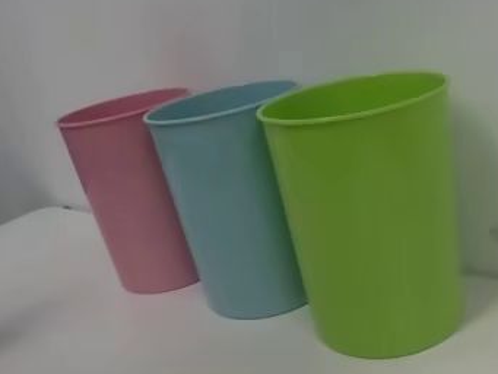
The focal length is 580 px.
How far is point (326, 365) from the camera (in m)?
0.524
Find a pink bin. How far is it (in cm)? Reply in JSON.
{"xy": [120, 168], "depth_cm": 64.3}
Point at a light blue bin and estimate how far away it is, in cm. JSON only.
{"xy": [216, 165], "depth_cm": 54.0}
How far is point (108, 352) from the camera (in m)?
0.612
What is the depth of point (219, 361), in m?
0.562
